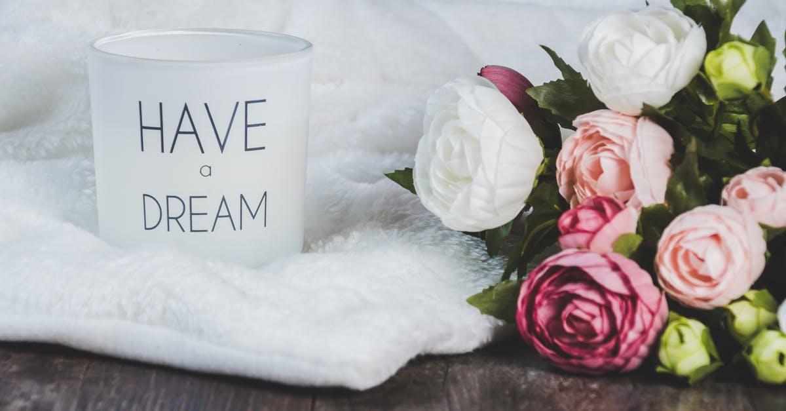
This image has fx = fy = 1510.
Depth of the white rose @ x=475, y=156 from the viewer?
550 mm
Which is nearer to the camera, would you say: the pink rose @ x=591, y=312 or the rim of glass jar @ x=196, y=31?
the pink rose
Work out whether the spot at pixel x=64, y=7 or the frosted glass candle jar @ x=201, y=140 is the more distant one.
the spot at pixel x=64, y=7
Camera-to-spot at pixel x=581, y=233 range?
522 mm
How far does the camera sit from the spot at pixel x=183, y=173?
559 mm
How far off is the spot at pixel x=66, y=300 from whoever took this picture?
537 mm
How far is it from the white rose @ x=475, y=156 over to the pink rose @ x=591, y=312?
79 mm
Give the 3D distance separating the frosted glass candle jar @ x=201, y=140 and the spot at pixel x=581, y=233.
143 mm
